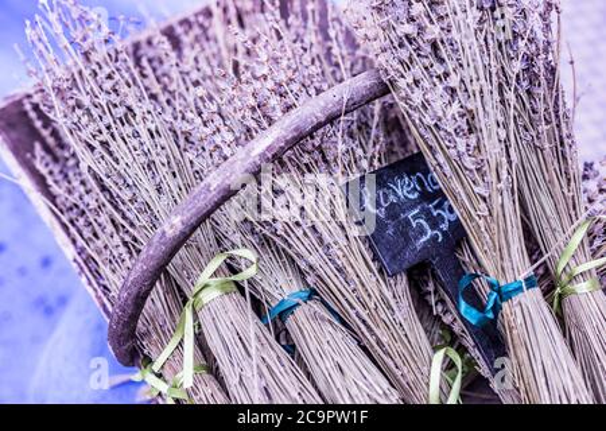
**Question:** How wide is the black chalkboard price tag seen at x=418, y=230, so I know how far to open the claw? No need to be exact. Tell me briefly.
**Answer:** Looks like 8 centimeters.

**Question:** The blue ribbon seen at x=492, y=298 to the curved wooden stick seen at x=224, y=191, how far? No need to be exact. Tell me briefly.
**Answer:** Estimated: 24 centimeters.

**Question:** I'm curious how long the ribbon bow seen at x=197, y=303 is. No need to be exact. Tell me briefly.
**Answer:** It measures roughly 13 centimeters.

**Question:** How far off is the blue ribbon seen at x=492, y=298 from whoever took this picture? No need to be exact. Tell me briefly.
**Answer:** Around 83 centimeters.

**Question:** From the ribbon bow seen at x=197, y=303, how far is the dried lavender bundle seen at x=112, y=252? No need to be exact. Tell me briefly.
**Answer:** Around 12 centimeters, point to point.

